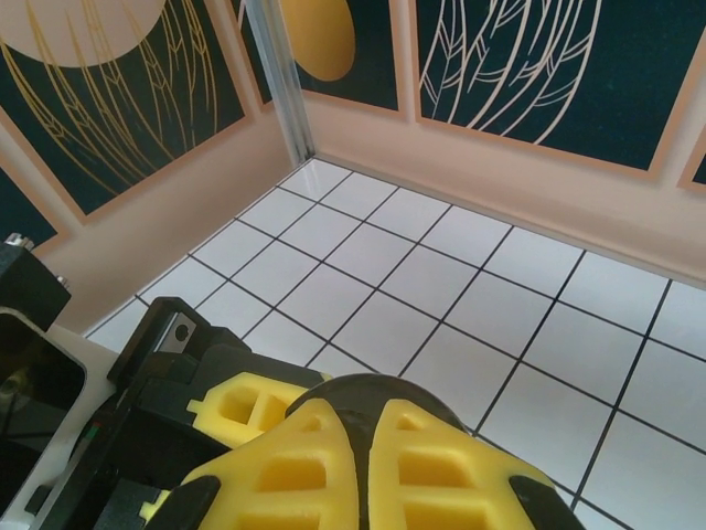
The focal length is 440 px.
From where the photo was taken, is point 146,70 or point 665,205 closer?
point 665,205

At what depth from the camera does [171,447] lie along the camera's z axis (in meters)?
0.14

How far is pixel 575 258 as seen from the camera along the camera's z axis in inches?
22.29

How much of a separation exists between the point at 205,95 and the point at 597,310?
2.104 ft

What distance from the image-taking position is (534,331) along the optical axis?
1.653 ft

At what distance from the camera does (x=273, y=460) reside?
7.0cm

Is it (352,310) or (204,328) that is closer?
(204,328)

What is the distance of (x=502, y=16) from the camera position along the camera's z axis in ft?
1.60

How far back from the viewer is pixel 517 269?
568 mm

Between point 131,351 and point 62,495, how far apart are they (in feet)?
0.15

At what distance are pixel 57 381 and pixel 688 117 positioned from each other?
0.56 meters

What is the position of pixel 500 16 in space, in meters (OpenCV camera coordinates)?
(0.167, -0.287, 0.489)

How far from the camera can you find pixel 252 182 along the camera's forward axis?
826 mm

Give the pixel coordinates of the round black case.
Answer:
(381, 395)

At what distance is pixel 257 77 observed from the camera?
75.0 centimetres

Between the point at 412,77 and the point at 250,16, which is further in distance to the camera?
the point at 250,16

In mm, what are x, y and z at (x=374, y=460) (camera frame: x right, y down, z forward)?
(3, 30, 68)

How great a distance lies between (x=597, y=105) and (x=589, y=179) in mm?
95
